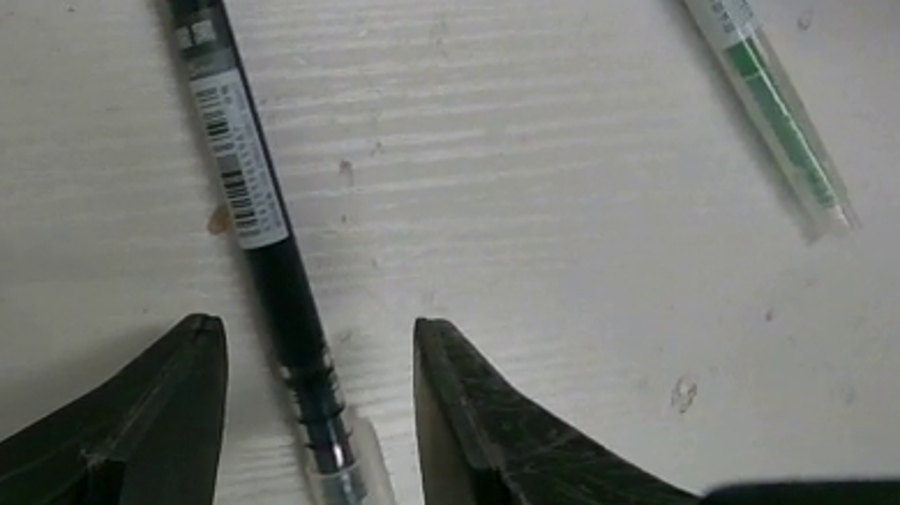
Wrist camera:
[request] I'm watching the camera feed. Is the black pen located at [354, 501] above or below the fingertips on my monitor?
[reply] below
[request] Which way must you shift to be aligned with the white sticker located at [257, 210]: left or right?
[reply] left
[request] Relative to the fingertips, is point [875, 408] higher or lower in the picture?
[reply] lower
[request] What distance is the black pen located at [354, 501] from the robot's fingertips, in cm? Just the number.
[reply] 4.4
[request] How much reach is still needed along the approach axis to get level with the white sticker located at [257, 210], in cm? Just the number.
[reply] 2.0
